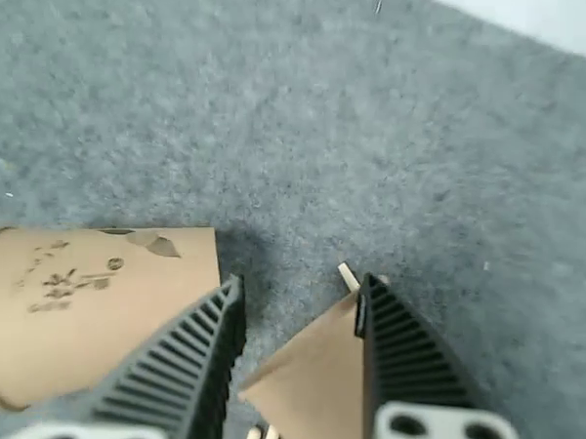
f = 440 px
Operator: What's the camera depth reading for point (303,63) in centimetres?
Robot: 27.2cm
Operator: What's the camera depth reading for point (358,239) in centimetres?
Robot: 23.6cm
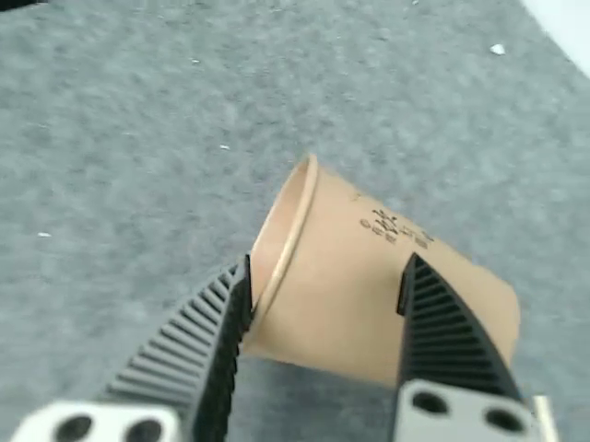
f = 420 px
Operator: What's the camera depth reading for the grey mat located at (111,110) in centimetres?
Robot: 21.4cm
Operator: What's the camera depth reading for point (570,375) in centimetres?
Robot: 20.2cm
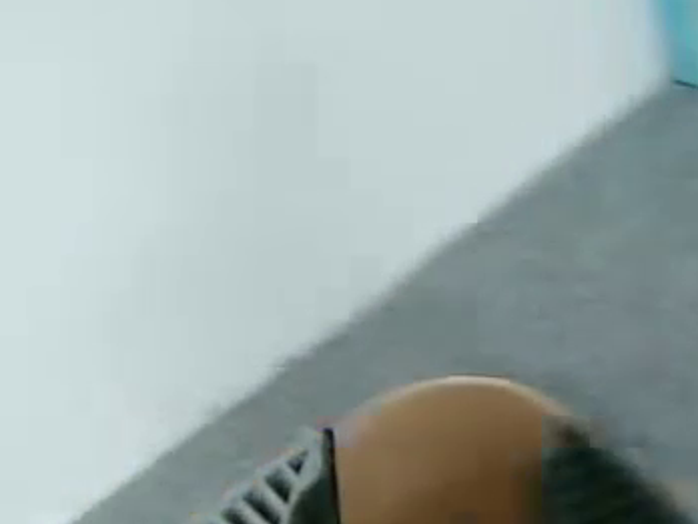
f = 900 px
Operator: What's the camera depth reading for point (502,286) in centimetres?
Robot: 45.6cm
Operator: What's the camera depth reading for point (480,21) in centimetres?
Robot: 49.3cm
